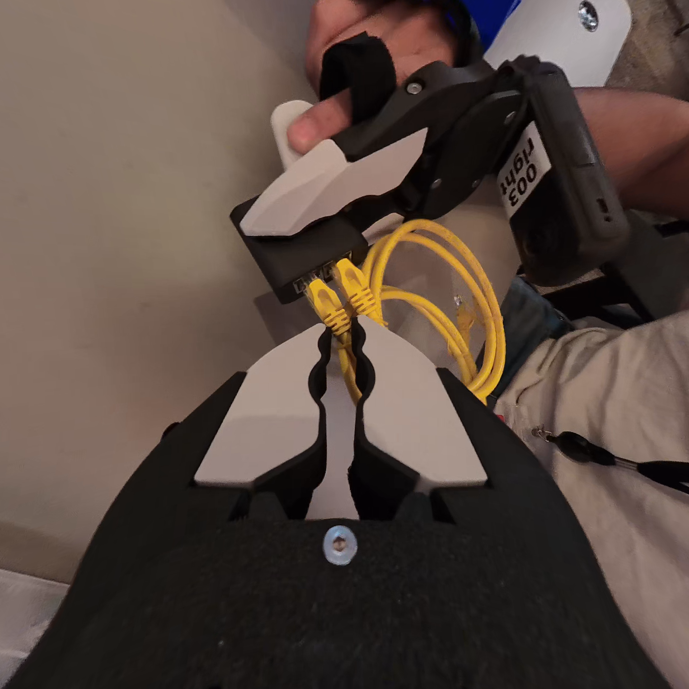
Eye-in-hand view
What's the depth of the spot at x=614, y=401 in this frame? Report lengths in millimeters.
298
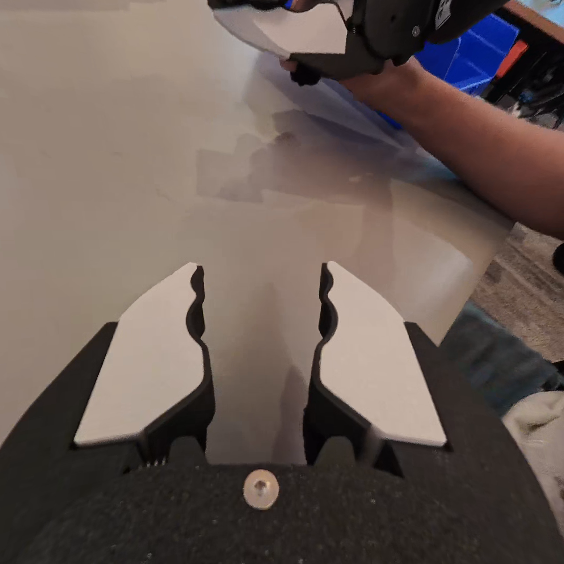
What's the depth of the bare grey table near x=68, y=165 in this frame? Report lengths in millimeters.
205
